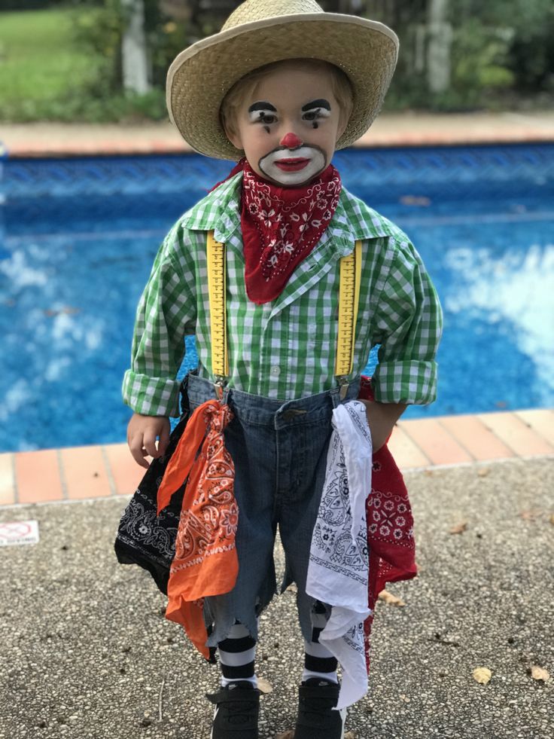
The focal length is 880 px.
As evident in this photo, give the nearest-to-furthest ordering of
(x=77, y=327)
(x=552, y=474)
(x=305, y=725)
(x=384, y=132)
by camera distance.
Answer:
(x=305, y=725), (x=552, y=474), (x=77, y=327), (x=384, y=132)

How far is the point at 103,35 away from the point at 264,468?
31.9 feet

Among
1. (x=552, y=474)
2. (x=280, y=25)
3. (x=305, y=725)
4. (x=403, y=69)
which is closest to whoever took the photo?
(x=280, y=25)

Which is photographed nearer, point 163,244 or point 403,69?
point 163,244

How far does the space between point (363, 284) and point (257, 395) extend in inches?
12.0

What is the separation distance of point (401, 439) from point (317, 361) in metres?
1.66

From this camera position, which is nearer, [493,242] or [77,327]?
[77,327]

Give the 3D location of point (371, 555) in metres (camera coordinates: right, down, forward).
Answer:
(0.21, 0.40, 1.93)

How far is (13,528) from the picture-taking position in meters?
2.70

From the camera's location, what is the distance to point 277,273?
5.54 feet

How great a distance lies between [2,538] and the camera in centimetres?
266

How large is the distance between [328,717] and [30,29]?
19.7 metres

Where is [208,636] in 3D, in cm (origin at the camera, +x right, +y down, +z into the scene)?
(-15, 59, 194)

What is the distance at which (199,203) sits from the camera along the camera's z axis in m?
1.78

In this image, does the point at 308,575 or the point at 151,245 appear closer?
the point at 308,575

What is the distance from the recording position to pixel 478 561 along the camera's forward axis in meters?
2.60

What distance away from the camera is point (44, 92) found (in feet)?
37.4

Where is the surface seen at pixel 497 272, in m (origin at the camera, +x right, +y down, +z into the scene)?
(1.62, -0.71, 6.50)

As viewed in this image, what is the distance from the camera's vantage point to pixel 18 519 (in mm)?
2756

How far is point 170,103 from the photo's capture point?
181 centimetres

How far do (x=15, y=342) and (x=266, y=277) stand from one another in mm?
3820

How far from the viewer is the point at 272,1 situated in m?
1.67

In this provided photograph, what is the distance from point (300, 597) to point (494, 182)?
7.43m
